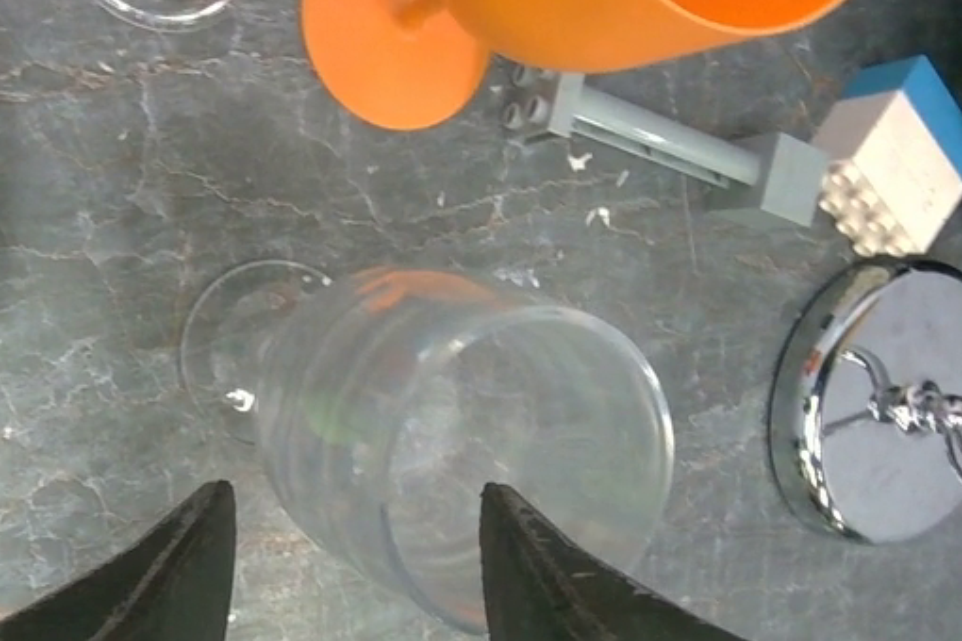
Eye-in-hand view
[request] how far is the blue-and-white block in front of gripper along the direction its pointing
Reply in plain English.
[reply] About 0.227 m along the axis.
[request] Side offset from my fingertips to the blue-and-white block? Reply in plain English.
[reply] Around 0.229 m right.
